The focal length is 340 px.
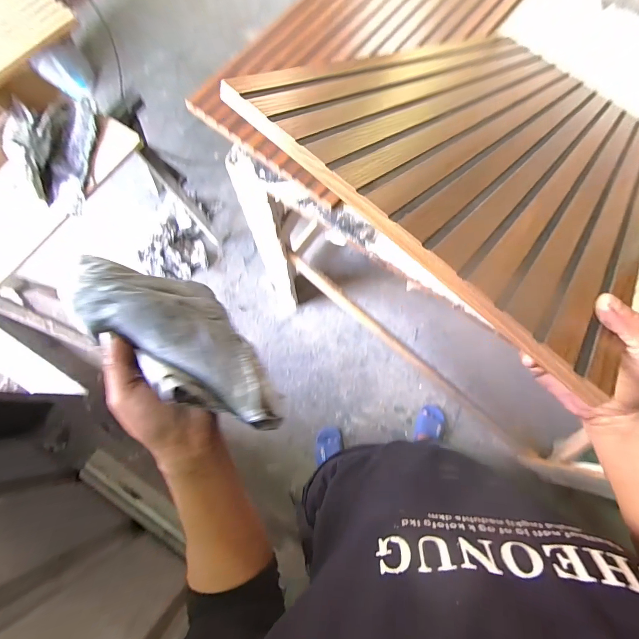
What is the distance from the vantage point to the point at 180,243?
1472 mm

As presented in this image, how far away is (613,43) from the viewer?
0.731 metres

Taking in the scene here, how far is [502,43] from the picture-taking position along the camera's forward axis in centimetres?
69.8

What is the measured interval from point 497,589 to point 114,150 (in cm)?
122.6

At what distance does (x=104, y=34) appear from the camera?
176.3cm

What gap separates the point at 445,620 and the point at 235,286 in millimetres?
1385

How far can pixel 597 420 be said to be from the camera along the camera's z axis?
0.285 m

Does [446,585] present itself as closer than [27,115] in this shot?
Yes

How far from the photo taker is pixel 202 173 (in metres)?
1.639

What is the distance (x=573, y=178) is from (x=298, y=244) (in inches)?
44.86

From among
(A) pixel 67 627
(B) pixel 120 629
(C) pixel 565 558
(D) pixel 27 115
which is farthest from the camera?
(D) pixel 27 115

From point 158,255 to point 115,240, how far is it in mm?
168

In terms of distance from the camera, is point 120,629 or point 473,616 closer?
point 473,616

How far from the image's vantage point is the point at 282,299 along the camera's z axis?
1.424 m

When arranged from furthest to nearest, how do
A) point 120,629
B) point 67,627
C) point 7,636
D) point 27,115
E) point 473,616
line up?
point 27,115, point 120,629, point 67,627, point 7,636, point 473,616

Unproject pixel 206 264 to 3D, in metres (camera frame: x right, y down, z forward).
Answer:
(-0.490, -0.237, 1.469)

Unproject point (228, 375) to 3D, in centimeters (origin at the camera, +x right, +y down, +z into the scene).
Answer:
(-7.0, 4.3, 26.2)

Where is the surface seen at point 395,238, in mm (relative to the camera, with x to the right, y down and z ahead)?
(56, -61, 252)

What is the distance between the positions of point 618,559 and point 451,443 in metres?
1.199

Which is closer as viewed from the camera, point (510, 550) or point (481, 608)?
point (481, 608)

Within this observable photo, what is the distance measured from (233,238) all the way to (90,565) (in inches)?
48.87

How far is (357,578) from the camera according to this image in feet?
0.703

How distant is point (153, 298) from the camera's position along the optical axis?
0.891 feet
